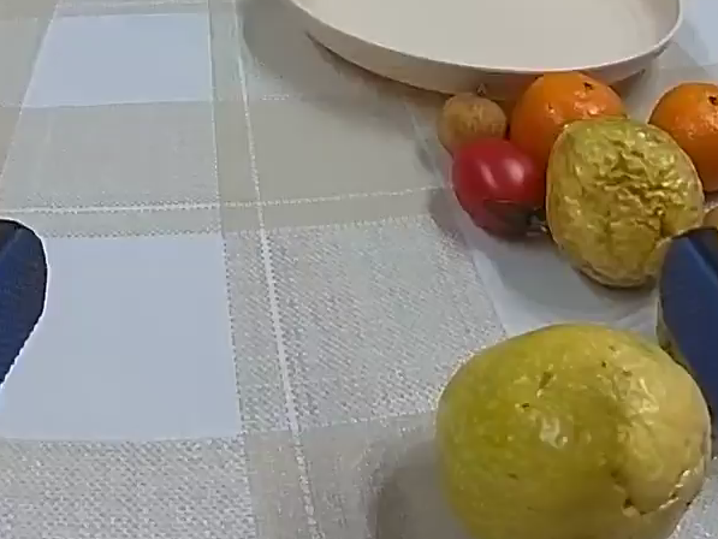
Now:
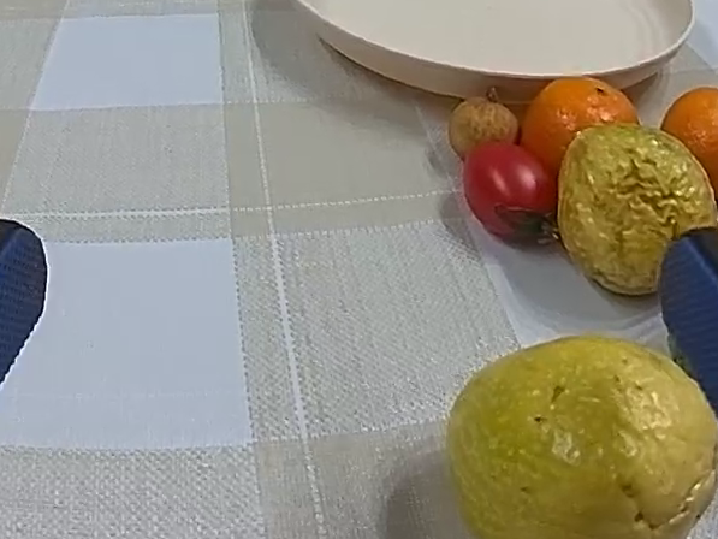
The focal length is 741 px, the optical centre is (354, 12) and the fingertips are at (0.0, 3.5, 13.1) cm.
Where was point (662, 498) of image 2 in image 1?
[651, 484]
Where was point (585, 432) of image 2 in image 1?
[572, 418]
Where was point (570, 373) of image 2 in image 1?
[558, 360]
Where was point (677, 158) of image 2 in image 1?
[665, 150]
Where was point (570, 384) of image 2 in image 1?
[558, 371]
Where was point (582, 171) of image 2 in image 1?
[570, 164]
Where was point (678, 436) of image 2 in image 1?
[666, 421]
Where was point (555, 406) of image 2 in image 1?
[543, 393]
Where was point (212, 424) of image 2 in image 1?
[202, 416]
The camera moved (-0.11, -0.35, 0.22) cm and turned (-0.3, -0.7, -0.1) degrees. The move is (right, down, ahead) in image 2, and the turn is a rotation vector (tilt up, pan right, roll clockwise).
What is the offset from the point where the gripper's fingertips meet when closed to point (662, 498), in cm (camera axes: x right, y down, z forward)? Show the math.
Same point in image 1: (651, 484)
Lens distortion: too large to triangulate
Estimated depth ≈ 12.3 cm
Right of the camera ≈ 6.6 cm
Down from the camera ≈ 10.4 cm
From the fingertips = (right, down, depth) - fingertips = (6.6, 10.4, 12.3) - (0.0, 3.5, 13.1) = (6.6, 6.9, -0.8) cm
Between the fingers? no
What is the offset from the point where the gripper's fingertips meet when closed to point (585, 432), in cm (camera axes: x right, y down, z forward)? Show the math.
Same point in image 1: (572, 418)
Lens distortion: too large to triangulate
Estimated depth ≈ 13.5 cm
Right of the camera ≈ 5.0 cm
Down from the camera ≈ 9.1 cm
From the fingertips = (right, down, depth) - fingertips = (5.0, 9.1, 13.5) - (0.0, 3.5, 13.1) = (5.0, 5.6, 0.4) cm
Between the fingers? no
